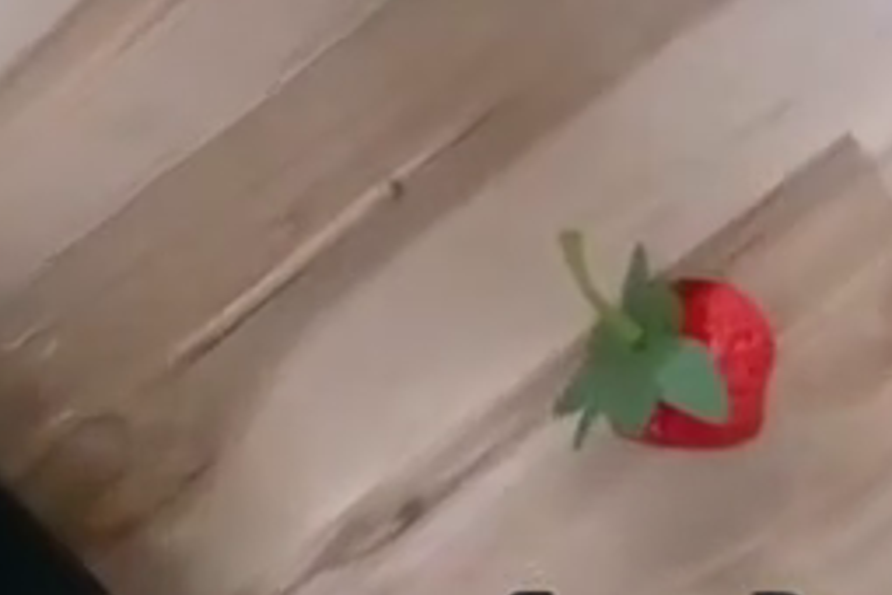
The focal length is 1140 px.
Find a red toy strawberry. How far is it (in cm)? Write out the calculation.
Position in the image: (680, 351)
Edges: (589, 339), (775, 345)
Apparent size = √((775 − 589)² + (345 − 339)²) = 186 px
Real size ≈ 3.3 cm
Distance from the camera = focal length × real size / apparent size = 1140 × 3.3 / 186 = 20.2 cm
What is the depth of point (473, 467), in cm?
21.8
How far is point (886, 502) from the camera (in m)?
0.224
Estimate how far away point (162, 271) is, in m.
0.204
